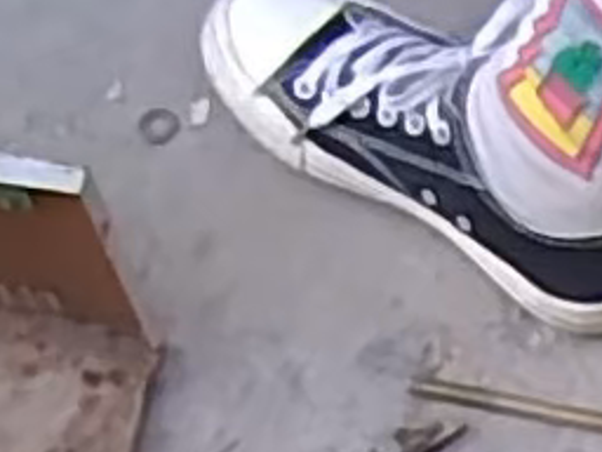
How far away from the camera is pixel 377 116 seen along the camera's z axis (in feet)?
2.248

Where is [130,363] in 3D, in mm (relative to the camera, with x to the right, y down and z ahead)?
(-79, 64, 715)

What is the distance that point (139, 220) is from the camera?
0.752m

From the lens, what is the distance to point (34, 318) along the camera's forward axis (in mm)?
726

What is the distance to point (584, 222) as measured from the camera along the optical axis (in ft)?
2.130

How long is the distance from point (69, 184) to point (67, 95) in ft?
0.719

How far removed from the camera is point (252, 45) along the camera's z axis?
0.732 metres

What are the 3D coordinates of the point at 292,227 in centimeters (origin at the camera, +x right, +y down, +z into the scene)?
(-0.4, 0.1, 75.6)

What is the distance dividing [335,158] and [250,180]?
0.071 metres

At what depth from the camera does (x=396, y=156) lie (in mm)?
686

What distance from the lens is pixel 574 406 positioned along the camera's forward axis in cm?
69.3

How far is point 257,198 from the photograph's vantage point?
76.3cm

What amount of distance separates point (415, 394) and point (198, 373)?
10.2 centimetres

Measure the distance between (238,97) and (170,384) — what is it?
0.457ft

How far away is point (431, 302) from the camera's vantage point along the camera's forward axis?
2.394ft

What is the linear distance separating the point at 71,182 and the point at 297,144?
161mm

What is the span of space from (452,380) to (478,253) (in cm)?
6.1

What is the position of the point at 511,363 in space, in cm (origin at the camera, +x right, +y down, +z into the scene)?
(9.9, 6.5, 70.9)
